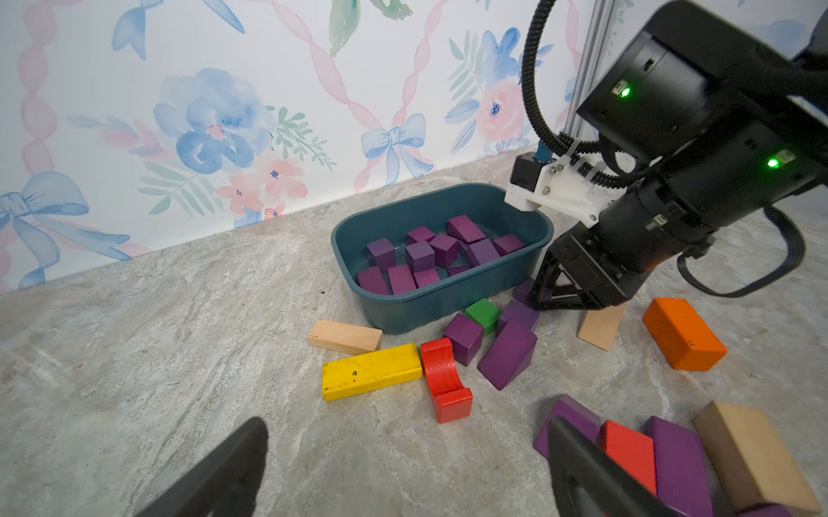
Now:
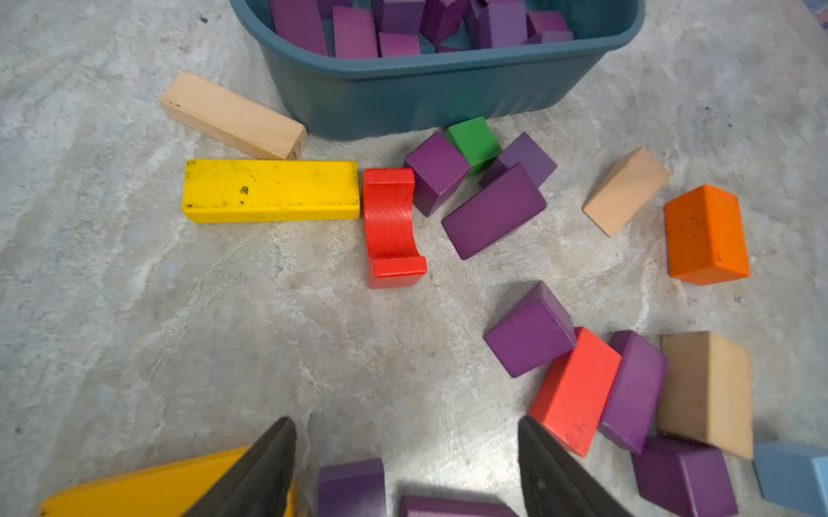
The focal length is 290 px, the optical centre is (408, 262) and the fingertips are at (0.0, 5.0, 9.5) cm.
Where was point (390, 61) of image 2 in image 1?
[423, 288]
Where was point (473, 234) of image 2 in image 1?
[500, 370]
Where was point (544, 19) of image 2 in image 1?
[504, 240]
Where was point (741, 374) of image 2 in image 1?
[764, 430]
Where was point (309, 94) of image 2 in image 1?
[383, 313]
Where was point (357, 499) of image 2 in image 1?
out of view
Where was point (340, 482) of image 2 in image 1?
out of view
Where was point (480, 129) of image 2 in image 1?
[485, 305]
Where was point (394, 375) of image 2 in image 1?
[471, 489]
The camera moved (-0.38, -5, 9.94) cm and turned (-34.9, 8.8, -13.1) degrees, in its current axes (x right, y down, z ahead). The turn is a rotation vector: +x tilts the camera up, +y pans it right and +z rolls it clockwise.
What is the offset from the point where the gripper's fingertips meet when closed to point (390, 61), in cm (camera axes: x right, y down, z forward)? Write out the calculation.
Match in image 1: (423, 288)
Lens distortion: small, but non-square pixels can throw off triangulation
Depth ≈ 13.0 cm
Right of the camera ≈ -0.8 cm
Down from the camera ≈ -8.4 cm
Offset = (right, down, depth) - fingertips = (-0.8, -8.4, 13.0) - (0.0, 5.0, 9.5) = (-0.8, -13.4, 3.5) cm
Between the fingers? no
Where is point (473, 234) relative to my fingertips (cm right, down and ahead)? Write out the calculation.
Match in image 1: (500, 370)
Lens distortion: small, but non-square pixels can throw off triangulation
Depth ≈ 17.9 cm
Right of the camera = (x - centre x) × depth / focal length = (473 - 408) × 17.9 / 290 = 4.0 cm
Down from the camera = (y - centre y) × depth / focal length = (234 - 262) × 17.9 / 290 = -1.7 cm
Offset = (right, down, depth) - fingertips = (4.0, -1.7, 17.9) - (0.0, 5.0, 9.5) = (4.0, -6.7, 8.4) cm
Between the fingers? no
